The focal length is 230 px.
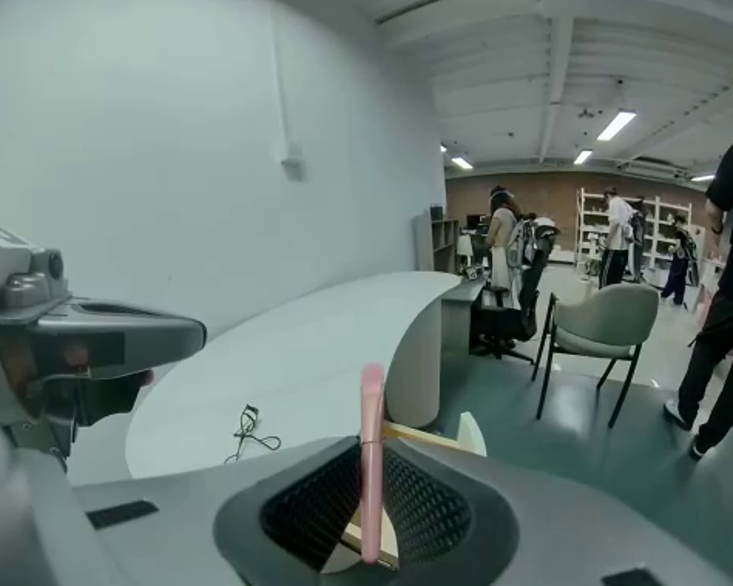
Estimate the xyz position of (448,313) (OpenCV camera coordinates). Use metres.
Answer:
(0.620, 0.152, 1.713)

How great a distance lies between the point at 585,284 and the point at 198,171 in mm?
4340

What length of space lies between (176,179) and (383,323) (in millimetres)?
728

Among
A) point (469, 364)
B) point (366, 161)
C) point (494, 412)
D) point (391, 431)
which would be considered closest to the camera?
point (391, 431)

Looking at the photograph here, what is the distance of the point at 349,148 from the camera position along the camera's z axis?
3.714 ft

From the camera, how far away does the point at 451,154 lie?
437.7cm

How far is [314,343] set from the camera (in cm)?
54.3

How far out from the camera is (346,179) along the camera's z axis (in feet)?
3.724

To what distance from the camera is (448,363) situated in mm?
1613

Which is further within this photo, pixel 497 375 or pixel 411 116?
pixel 411 116

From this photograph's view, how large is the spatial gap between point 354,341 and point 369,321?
10.8 cm

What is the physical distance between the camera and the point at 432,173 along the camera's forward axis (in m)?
2.038

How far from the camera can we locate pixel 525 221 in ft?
5.958

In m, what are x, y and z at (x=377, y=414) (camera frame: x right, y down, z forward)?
(0.006, 0.066, 0.118)

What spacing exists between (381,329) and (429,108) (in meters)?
2.395

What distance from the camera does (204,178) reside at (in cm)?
62.2

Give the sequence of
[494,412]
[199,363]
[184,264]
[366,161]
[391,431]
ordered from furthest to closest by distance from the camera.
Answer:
[366,161], [494,412], [184,264], [199,363], [391,431]

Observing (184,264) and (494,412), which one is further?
(494,412)

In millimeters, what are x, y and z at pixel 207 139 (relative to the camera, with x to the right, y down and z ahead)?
(-498, -497, 606)

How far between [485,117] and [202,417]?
14.838ft

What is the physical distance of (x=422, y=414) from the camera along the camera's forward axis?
1.055m

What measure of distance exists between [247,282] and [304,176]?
50.2 cm

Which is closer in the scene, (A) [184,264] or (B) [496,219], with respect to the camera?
(A) [184,264]
